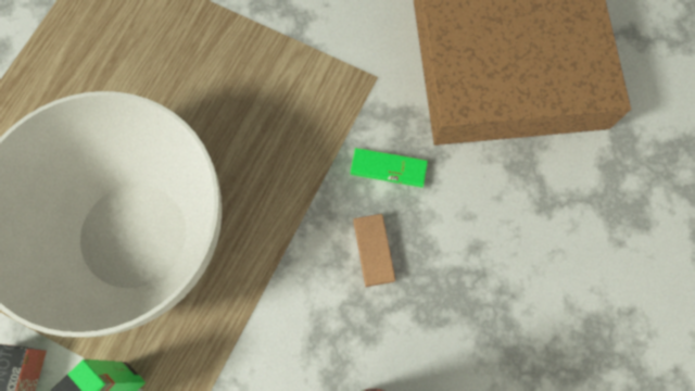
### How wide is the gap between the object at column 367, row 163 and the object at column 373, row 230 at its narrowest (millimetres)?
roughly 30 mm

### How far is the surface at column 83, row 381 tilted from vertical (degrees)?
roughly 90 deg

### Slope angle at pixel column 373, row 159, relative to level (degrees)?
roughly 0 deg

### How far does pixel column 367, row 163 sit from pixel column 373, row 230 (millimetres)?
roughly 56 mm

